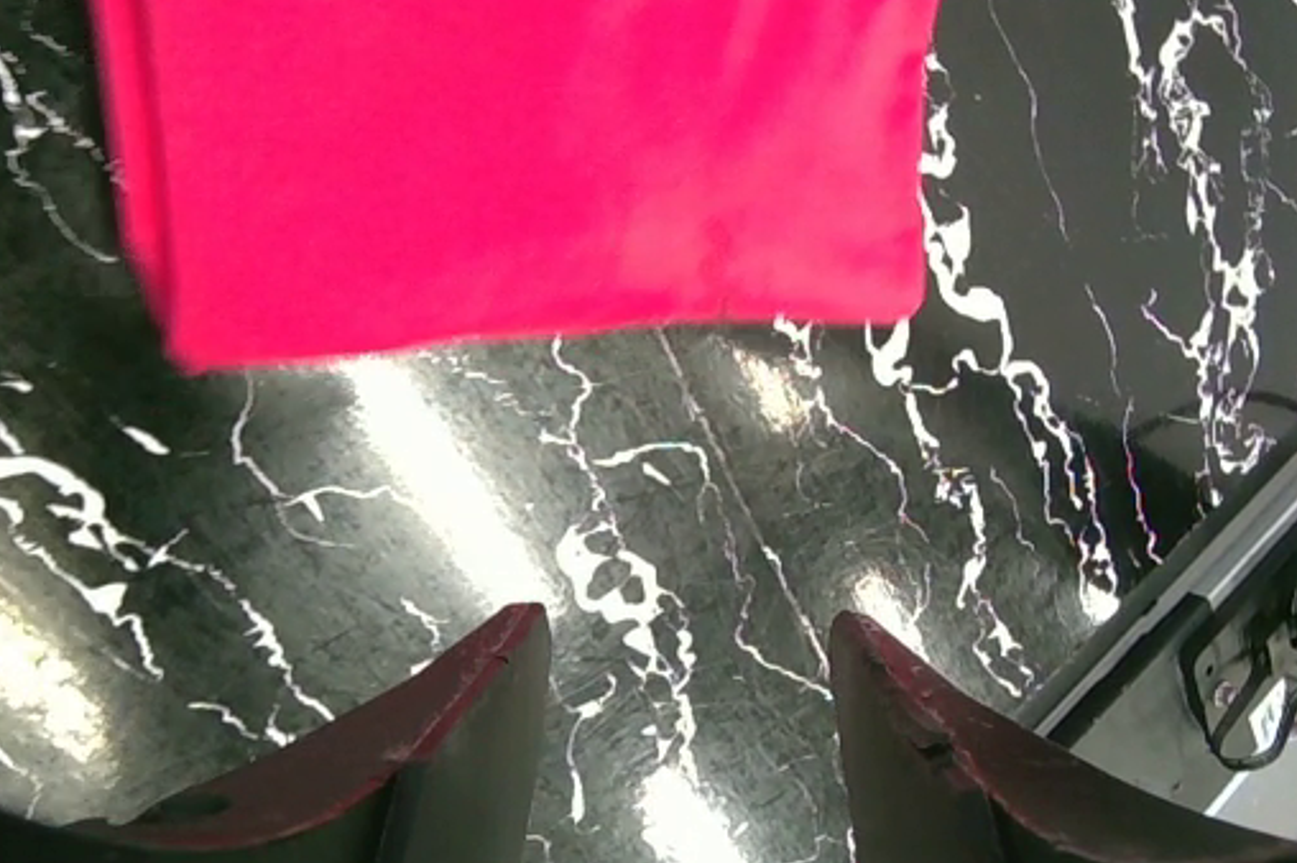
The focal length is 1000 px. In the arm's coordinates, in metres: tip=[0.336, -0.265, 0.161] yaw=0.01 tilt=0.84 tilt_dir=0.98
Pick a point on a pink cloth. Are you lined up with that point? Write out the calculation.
Pink cloth: pixel (417, 111)
Where the gripper would land if it went straight down: (404, 476)
Offset right in the picture ~ 0.001 m
Offset up in the picture ~ 0.091 m
Picture right, in the arm's axes = (cos(yaw), sin(yaw)) = (cos(0.01), sin(0.01)) = (1.000, 0.010)
Picture up, in the arm's axes = (-sin(yaw), cos(yaw)) = (-0.010, 1.000)
Move = offset right * picture right + offset up * picture up = 0.001 * (1.000, 0.010) + 0.091 * (-0.010, 1.000) = (0.000, 0.091) m
Target = tip + move = (0.336, -0.265) + (0.000, 0.091) = (0.336, -0.174) m
Distance to move = sqrt(0.000**2 + 0.091**2) = 0.091 m
Lined up (within 0.02 m)? 0.091 >= 0.02, so no
